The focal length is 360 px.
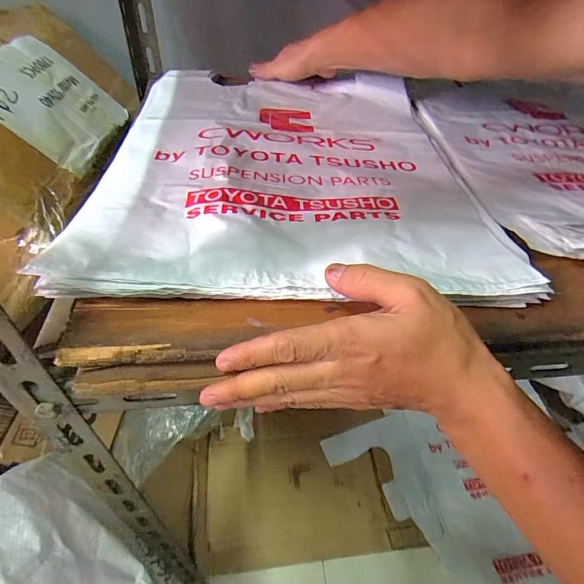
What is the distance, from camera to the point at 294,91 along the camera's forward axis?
0.530 metres

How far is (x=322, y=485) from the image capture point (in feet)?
2.662

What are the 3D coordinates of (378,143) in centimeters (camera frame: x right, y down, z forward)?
(10.4, -17.7, 42.7)

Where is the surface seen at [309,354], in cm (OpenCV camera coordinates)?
(1.0, 3.6, 20.5)

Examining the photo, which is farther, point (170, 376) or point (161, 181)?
point (161, 181)

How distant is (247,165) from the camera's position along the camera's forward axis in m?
0.358

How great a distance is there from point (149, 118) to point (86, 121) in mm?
93

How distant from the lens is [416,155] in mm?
413

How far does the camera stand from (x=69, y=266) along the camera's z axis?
0.227 m

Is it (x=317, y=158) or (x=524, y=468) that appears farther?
(x=317, y=158)

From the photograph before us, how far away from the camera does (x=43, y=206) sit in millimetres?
356

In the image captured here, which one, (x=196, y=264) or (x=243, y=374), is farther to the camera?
(x=196, y=264)

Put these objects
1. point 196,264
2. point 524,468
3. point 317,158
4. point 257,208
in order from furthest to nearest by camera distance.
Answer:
point 317,158 → point 257,208 → point 196,264 → point 524,468

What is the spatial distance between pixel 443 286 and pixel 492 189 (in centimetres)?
18.2

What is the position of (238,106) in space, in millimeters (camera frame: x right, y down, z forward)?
(-71, -247, 478)

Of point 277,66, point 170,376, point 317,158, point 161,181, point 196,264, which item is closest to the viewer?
point 170,376

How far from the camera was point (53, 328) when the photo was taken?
0.855 feet

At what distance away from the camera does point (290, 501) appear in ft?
2.573

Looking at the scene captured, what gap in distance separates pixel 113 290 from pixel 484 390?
0.228 m

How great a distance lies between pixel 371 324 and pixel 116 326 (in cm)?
15.8

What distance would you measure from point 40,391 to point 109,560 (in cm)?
22.0

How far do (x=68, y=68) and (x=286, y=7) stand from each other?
44.4 cm

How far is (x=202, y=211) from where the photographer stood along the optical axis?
0.293 m
